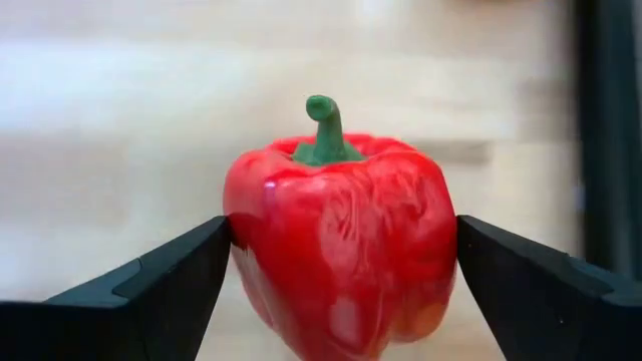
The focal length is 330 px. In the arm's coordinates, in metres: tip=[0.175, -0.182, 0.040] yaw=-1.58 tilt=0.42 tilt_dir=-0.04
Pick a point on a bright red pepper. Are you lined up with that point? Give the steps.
Bright red pepper: pixel (341, 266)
Spot straight below the gripper: (352, 236)
Gap right in the picture: about -0.006 m
Gap up in the picture: about -0.005 m
Picture right, in the arm's axes = (cos(yaw), sin(yaw)) = (cos(-1.58), sin(-1.58)) = (-0.009, -1.000)
Picture up, in the arm's axes = (-sin(yaw), cos(yaw)) = (1.000, -0.009)
Move = gap right * picture right + gap up * picture up = -0.006 * (-0.009, -1.000) + (-0.005) * (1.000, -0.009) = (-0.005, 0.006) m
Goal = tip + move = (0.175, -0.182) + (-0.005, 0.006) = (0.170, -0.176) m
Length of the move = sqrt((-0.005)^2 + 0.006^2) = 0.008 m
Lined up (within 0.02 m)? 0.008 < 0.02, so yes
